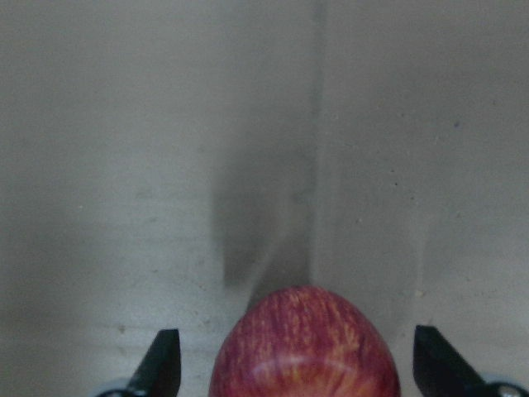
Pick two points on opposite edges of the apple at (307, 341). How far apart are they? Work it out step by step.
True size ~ 4.8 cm
Edge pixels: (224, 341), (383, 341)
Apparent size = 383 - 224 = 159 px
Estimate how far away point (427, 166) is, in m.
0.16
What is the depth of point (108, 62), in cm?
15.4
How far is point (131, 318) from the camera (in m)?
0.16
